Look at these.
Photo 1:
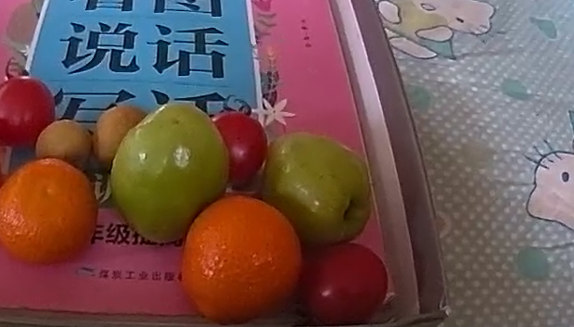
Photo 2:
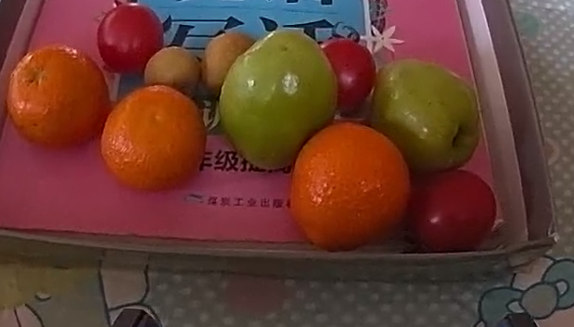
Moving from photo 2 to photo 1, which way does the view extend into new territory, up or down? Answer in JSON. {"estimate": "up"}
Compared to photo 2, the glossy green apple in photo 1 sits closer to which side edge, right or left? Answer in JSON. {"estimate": "left"}
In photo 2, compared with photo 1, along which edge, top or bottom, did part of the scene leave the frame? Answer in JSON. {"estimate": "top"}
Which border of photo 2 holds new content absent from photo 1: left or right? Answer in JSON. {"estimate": "left"}
